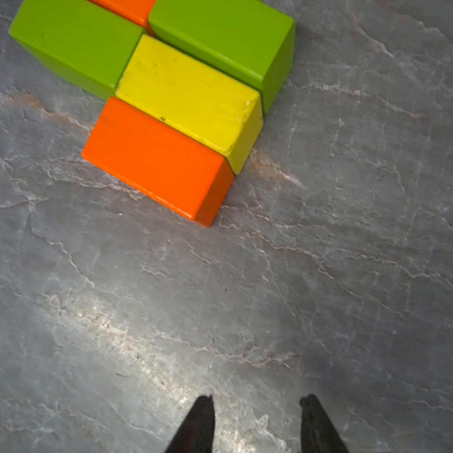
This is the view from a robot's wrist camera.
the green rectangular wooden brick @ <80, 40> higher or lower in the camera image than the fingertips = higher
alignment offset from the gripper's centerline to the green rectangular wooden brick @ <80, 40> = 3.2 inches to the left, then 4.3 inches up
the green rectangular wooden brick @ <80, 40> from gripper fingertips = 6.5 inches
